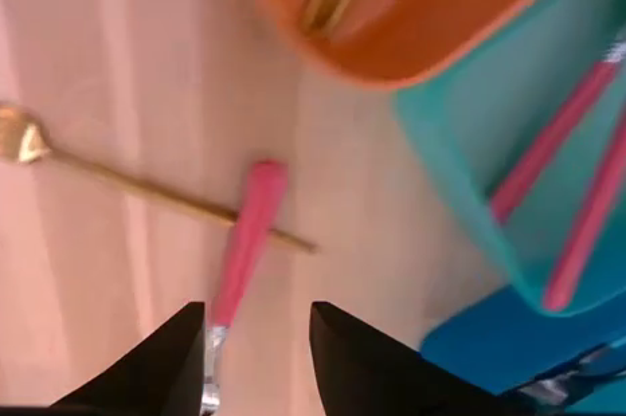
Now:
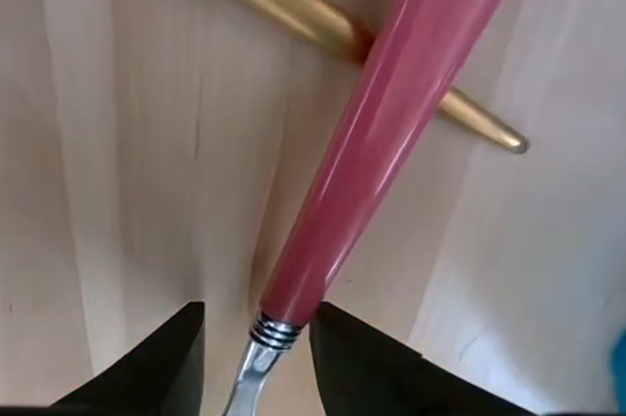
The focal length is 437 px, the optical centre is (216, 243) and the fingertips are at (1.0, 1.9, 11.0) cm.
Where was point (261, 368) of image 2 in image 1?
[216, 346]
